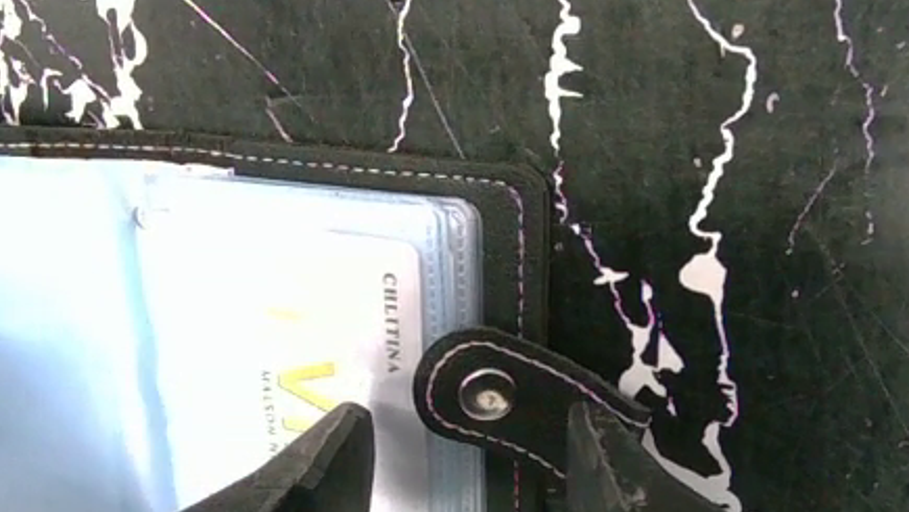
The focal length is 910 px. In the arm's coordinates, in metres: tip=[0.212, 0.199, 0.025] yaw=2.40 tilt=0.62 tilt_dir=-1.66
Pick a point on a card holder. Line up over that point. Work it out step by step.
Card holder: pixel (500, 191)
Where the gripper would land: (473, 413)
Gap right in the picture ≈ 0.000 m
Gap up in the picture ≈ 0.035 m
Picture right, in the arm's axes = (cos(yaw), sin(yaw)) = (cos(2.40), sin(2.40)) = (-0.737, 0.675)
Picture up, in the arm's axes = (-sin(yaw), cos(yaw)) = (-0.675, -0.737)
Move = gap right · picture right + gap up · picture up = 0.000 · (-0.737, 0.675) + 0.035 · (-0.675, -0.737) = (-0.024, -0.026) m
New position = tip + move = (0.212, 0.199) + (-0.024, -0.026) = (0.188, 0.173) m
Distance to move = √((-0.024)² + (-0.026)²) = 0.035 m
Already lined up (within 0.02 m)? 0.035 ≥ 0.02, so no
